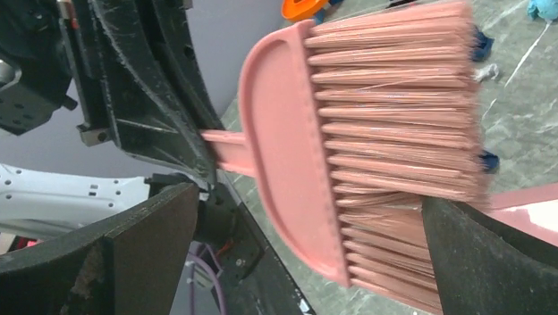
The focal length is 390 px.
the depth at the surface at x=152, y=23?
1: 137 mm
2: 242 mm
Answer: 2
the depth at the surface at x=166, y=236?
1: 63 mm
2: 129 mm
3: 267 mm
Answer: 2
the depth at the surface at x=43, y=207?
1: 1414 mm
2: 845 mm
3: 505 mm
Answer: 3
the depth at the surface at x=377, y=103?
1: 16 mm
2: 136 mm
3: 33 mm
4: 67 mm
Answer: 2
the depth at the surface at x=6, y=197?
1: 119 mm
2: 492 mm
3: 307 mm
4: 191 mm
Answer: 2
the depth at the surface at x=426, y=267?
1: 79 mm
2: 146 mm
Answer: 2
